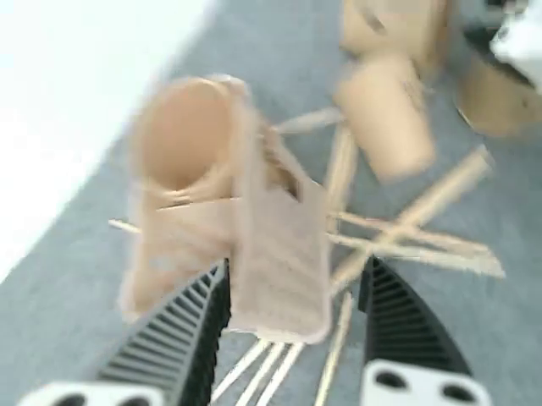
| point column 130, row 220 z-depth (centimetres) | 45.9 |
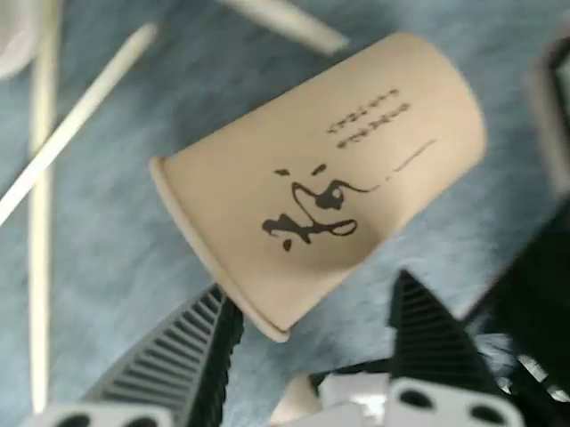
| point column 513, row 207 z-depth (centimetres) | 18.2 |
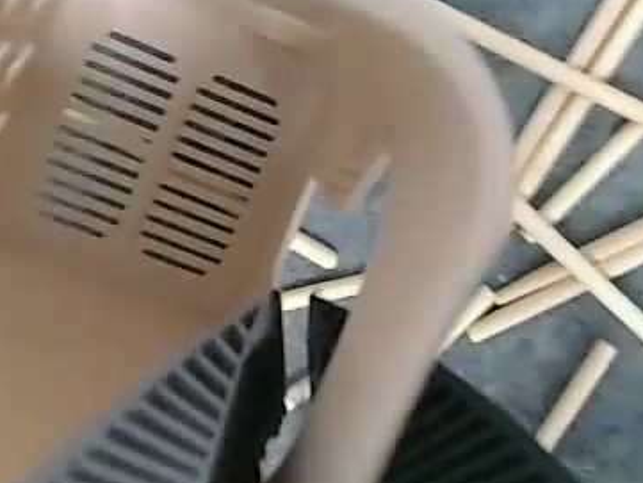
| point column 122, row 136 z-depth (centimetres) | 25.7 |
